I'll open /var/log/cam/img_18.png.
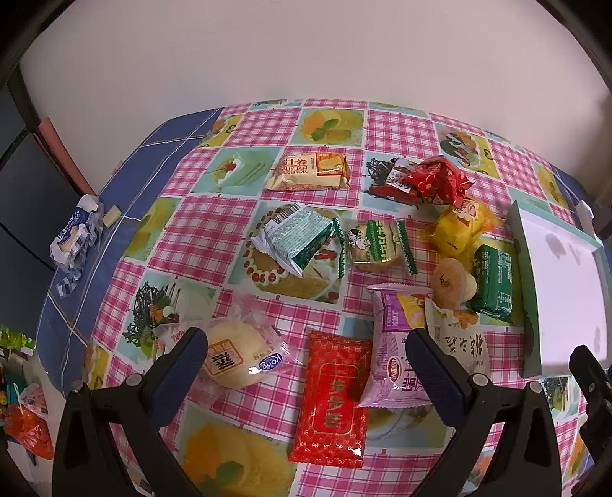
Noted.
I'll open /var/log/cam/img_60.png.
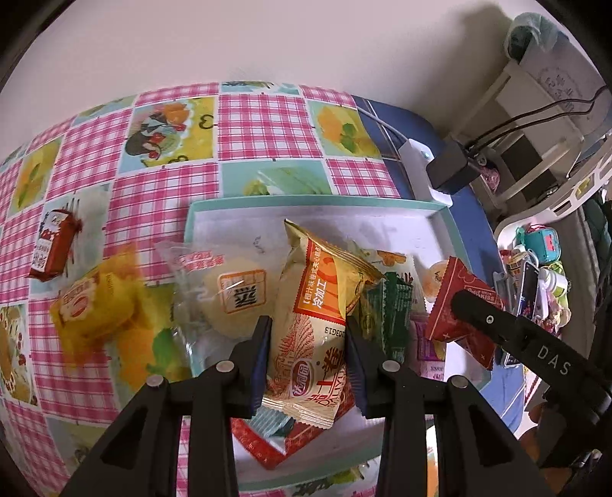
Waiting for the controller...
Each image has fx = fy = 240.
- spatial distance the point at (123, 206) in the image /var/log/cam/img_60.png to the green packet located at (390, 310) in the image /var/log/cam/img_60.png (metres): 0.260
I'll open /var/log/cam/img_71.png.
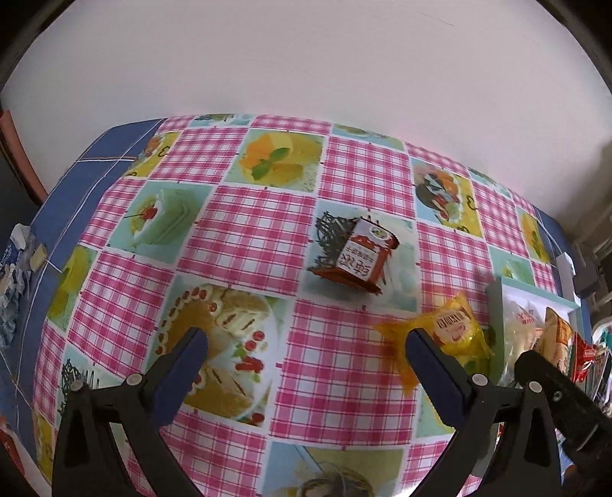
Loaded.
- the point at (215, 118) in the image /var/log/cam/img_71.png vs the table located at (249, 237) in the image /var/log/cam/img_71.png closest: table located at (249, 237) in the image /var/log/cam/img_71.png
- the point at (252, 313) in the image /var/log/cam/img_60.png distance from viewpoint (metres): 0.144
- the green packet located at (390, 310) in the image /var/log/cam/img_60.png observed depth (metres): 0.160
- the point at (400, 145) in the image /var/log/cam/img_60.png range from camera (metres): 0.326
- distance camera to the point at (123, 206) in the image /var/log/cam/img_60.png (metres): 0.178
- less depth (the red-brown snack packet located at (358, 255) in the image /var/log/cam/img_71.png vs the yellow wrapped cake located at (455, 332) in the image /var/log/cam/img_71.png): yellow wrapped cake
